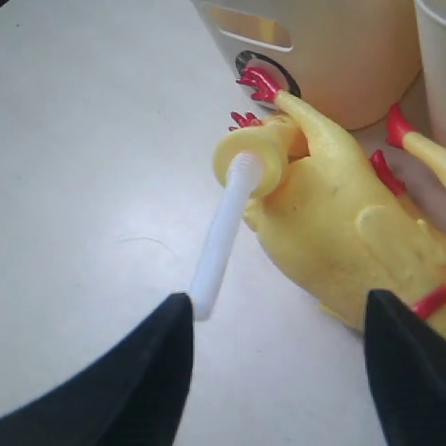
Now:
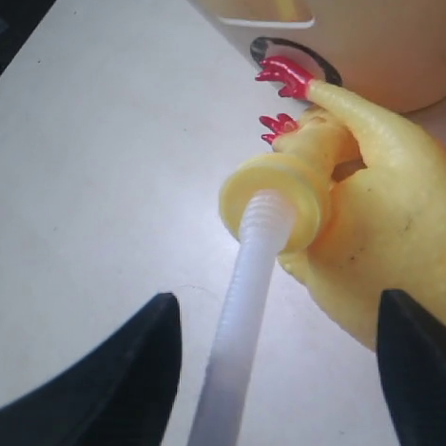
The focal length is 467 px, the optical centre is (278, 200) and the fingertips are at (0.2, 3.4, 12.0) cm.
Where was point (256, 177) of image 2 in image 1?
[243, 140]
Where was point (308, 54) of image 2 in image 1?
[280, 71]
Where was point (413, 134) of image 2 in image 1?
[346, 138]
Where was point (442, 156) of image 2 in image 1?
[362, 156]
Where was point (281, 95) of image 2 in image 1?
[252, 98]
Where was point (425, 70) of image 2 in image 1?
[359, 101]
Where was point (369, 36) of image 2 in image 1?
[327, 67]
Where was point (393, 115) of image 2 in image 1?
[335, 124]
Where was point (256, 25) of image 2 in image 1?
[246, 40]
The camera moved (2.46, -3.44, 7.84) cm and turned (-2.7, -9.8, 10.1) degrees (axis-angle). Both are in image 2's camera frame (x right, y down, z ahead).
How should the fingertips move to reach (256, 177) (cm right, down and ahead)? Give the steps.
In image 1: (243, 140)
Lens distortion: small
Without the rotation = (243, 140) rotated by (2.7, 9.8, -10.1) degrees = (311, 118)
Parallax in y = 118 - 177 = -59 px
Pixels from centre = 118 - 200 = -82 px
Depth = (focal length * move down - pixels from centre * move ahead) / parallax = (467 * (-3.44) - (-82) * 7.84) / (-59) = (-1606.48 - (-642.88)) / (-59) = -963.6 / (-59) = 16.3 cm
Right of the camera = (x - centre x) * depth / focal length = (256 - 278) * 16.3 / 467 = -0.8 cm
Down from the camera = (y - centre y) * depth / focal length = (177 - 200) * 16.3 / 467 = -0.8 cm
Offset = (right, down, depth) - fingertips = (-0.8, -0.8, 16.3) - (0.2, 3.4, 12.0) = (-1.0, -4.2, 4.3) cm
Is that point where the fingertips would close? no
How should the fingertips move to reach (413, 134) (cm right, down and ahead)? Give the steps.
In image 1: (346, 138)
Lens distortion: small
Without the rotation = (346, 138) rotated by (2.7, 9.8, -10.1) degrees = (416, 94)
Parallax in y = 94 - 134 = -40 px
Pixels from centre = 94 - 200 = -106 px
Depth = (focal length * move down - pixels from centre * move ahead) / parallax = (467 * (-3.44) - (-106) * 7.84) / (-40) = (-1606.48 - (-831.04)) / (-40) = -775.44 / (-40) = 19.4 cm
Right of the camera = (x - centre x) * depth / focal length = (413 - 278) * 19.4 / 467 = 5.6 cm
Down from the camera = (y - centre y) * depth / focal length = (134 - 200) * 19.4 / 467 = -2.7 cm
Offset = (right, down, depth) - fingertips = (5.6, -2.7, 19.4) - (0.2, 3.4, 12.0) = (5.4, -6.1, 7.4) cm
Is that point where the fingertips would close? no
